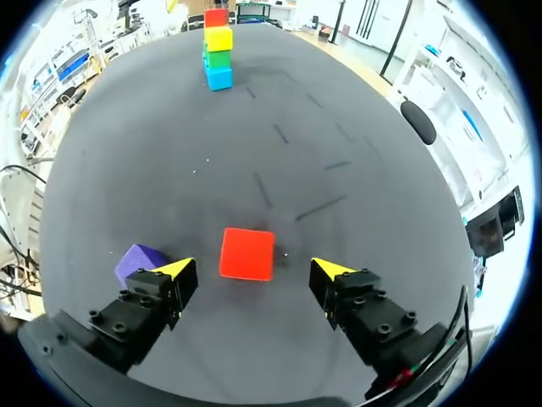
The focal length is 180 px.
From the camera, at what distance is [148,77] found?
0.246 m

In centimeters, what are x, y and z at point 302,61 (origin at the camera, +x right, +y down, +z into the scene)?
(9.1, -29.1, 29.1)

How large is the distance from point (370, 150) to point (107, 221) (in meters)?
0.308

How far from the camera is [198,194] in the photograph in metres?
0.149

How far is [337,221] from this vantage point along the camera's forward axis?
14.6 centimetres

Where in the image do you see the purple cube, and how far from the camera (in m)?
(137,260), 0.092 m

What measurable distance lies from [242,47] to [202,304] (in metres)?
0.485

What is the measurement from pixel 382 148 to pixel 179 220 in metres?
0.253

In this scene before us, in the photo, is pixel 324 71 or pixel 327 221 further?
pixel 324 71

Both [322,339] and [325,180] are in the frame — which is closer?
[322,339]

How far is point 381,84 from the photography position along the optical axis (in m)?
1.995

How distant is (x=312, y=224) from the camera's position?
5.67 inches

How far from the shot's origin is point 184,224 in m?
0.137

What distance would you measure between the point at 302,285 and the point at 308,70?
1.142 ft

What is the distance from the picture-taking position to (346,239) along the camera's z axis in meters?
0.140

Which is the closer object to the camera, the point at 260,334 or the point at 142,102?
the point at 260,334

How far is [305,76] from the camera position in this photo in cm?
25.5

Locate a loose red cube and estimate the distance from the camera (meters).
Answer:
(246, 253), 0.102 meters

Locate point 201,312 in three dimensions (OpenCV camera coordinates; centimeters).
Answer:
(-4.3, 8.5, 10.8)
